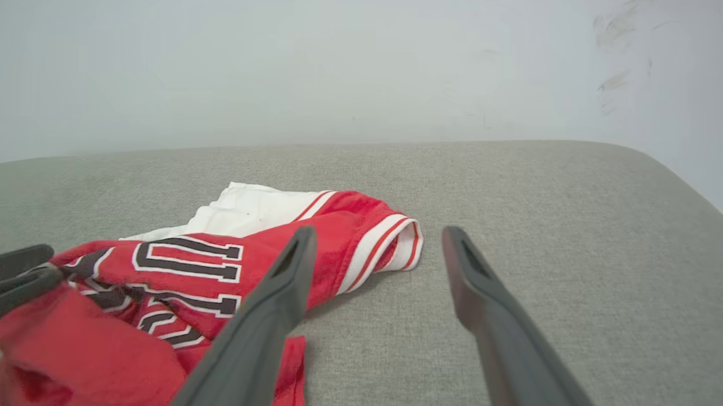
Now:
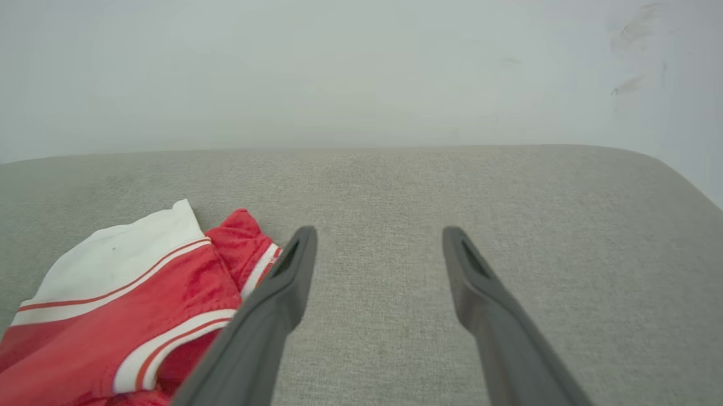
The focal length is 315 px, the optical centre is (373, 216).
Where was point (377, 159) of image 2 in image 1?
[363, 156]
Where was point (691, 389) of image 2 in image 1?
[683, 382]
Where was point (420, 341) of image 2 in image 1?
[405, 339]
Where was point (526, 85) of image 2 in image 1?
[512, 82]
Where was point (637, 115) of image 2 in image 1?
[623, 111]
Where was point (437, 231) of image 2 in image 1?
[422, 227]
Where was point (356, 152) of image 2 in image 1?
[341, 150]
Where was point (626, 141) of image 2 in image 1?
[612, 137]
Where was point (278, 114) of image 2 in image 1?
[264, 113]
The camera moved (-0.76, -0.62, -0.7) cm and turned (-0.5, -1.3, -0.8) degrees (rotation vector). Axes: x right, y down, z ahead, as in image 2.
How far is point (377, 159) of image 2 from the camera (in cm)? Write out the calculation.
Match in image 1: (363, 156)
Lens distortion: small
Corrected for the turn = (363, 156) rotated by (0.5, 1.3, 0.8) degrees = (371, 153)
Parallax in x = 371 - 377 = -6 px, too small to triangulate
Depth by eye: about 39.2 cm
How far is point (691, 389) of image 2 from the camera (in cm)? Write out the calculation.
Match in image 1: (683, 382)
Lens distortion: too large to triangulate
Depth by eye: about 17.5 cm
